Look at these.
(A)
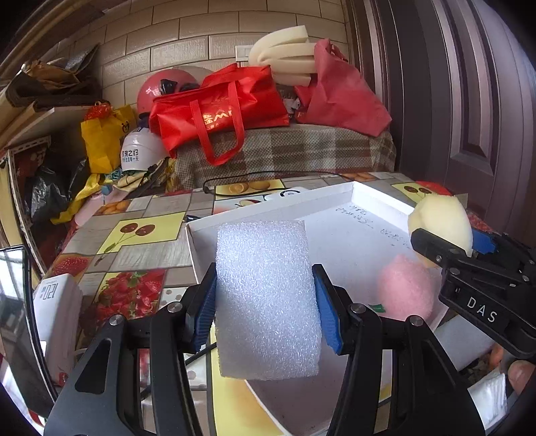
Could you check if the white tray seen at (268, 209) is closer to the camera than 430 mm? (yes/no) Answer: Yes.
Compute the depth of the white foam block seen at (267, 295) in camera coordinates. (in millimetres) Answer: 97 mm.
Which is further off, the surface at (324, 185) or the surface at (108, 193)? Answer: The surface at (108, 193).
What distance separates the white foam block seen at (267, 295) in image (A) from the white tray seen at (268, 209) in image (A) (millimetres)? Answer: 196 mm.
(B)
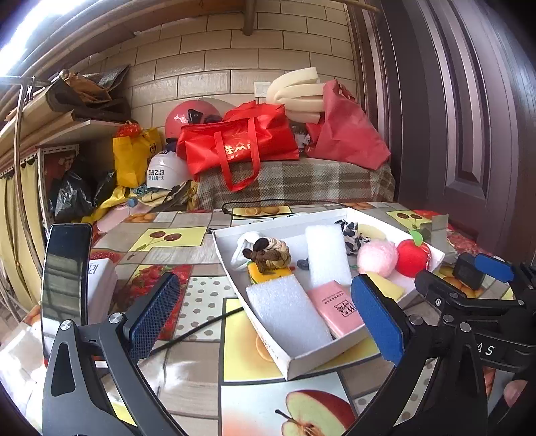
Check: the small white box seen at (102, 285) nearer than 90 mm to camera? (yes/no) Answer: No.
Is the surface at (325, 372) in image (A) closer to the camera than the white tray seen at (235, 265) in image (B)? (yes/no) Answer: Yes.
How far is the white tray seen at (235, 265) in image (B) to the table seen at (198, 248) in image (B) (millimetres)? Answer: 128 mm.
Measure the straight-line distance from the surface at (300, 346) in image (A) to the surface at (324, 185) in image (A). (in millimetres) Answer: 412 mm.
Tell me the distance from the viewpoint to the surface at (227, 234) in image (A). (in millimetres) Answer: 119 mm.
